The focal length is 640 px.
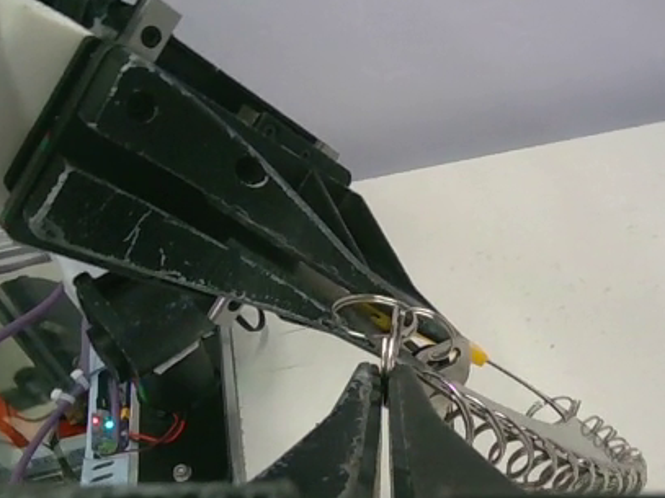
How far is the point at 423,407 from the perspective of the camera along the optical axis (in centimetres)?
11.1

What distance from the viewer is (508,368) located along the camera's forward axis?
1.703 ft

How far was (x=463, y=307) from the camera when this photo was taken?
0.577m

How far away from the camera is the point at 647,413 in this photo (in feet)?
1.534

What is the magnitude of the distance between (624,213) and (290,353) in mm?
375

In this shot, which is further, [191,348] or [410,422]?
[191,348]

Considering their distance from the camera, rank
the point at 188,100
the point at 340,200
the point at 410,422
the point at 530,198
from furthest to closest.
the point at 530,198 → the point at 340,200 → the point at 188,100 → the point at 410,422

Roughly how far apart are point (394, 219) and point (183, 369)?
11.28 inches

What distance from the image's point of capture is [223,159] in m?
0.178

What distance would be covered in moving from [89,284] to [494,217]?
40.5cm

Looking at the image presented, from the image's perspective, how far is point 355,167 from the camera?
80.1 cm

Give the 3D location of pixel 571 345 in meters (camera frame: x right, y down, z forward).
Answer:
(0.206, 0.083, 0.527)

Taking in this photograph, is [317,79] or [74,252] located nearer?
[74,252]

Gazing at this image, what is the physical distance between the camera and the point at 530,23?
2.347ft

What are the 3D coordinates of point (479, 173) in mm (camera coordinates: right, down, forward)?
(169, -86, 727)

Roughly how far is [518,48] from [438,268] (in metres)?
0.295

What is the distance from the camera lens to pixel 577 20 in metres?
0.721
